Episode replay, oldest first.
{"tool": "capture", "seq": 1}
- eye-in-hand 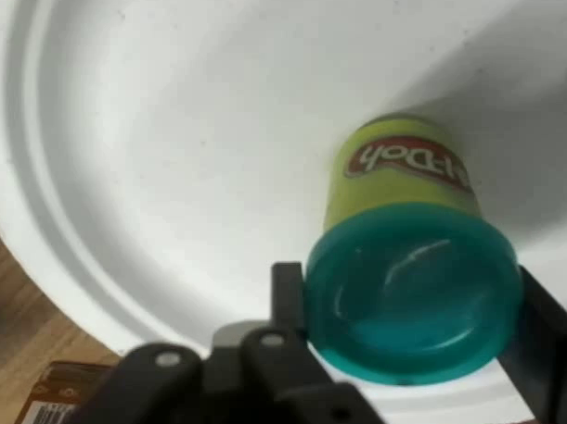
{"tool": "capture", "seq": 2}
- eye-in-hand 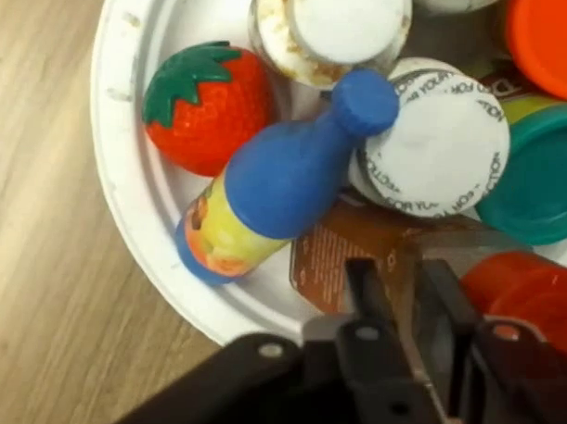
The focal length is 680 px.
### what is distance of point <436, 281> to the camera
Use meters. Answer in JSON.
{"answer_m": 0.154}

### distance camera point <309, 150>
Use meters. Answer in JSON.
{"answer_m": 0.179}

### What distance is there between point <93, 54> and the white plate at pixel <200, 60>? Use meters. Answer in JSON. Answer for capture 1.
{"answer_m": 0.028}

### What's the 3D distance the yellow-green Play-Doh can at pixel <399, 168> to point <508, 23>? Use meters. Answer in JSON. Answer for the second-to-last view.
{"answer_m": 0.045}

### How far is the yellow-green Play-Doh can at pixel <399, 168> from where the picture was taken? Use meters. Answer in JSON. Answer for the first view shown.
{"answer_m": 0.162}

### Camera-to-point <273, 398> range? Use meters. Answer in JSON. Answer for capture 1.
{"answer_m": 0.104}

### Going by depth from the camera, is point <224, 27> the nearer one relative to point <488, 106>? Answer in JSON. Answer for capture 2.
{"answer": false}

